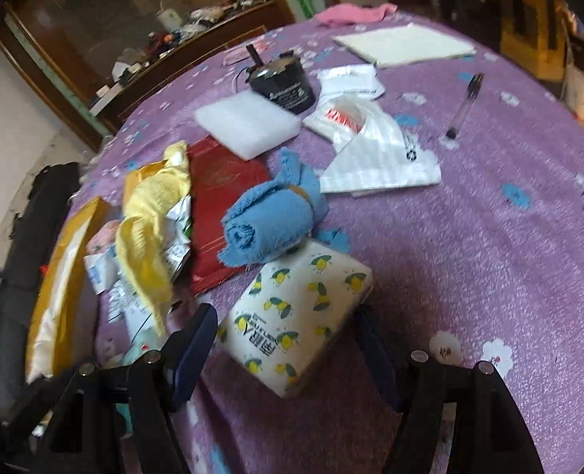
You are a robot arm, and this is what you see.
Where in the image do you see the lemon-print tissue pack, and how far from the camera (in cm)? (292, 323), 10.6 cm
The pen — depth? Roughly 16.1 cm.
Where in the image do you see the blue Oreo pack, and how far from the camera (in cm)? Can't see any blue Oreo pack.
